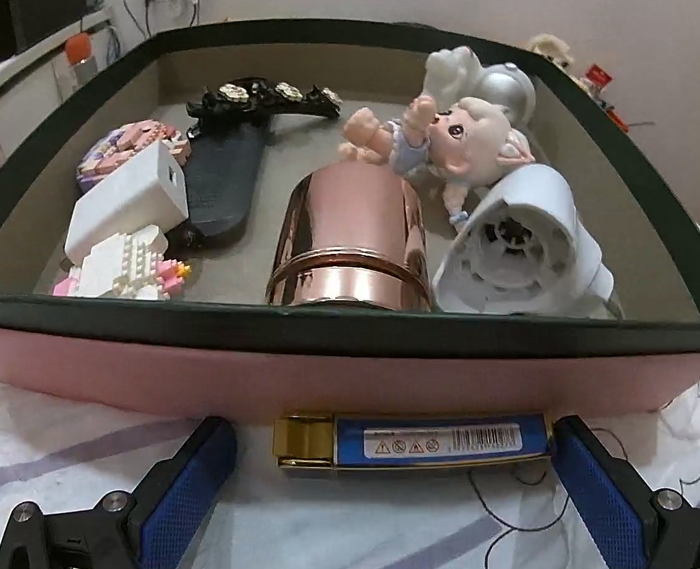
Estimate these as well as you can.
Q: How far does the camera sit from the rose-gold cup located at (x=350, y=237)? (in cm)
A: Roughly 10 cm
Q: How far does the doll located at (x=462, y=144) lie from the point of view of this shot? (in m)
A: Roughly 0.14 m
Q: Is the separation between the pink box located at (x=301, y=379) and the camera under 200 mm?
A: Yes
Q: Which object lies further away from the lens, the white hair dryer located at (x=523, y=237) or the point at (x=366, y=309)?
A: The white hair dryer located at (x=523, y=237)
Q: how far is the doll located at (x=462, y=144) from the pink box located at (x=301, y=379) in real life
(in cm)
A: Roughly 11 cm
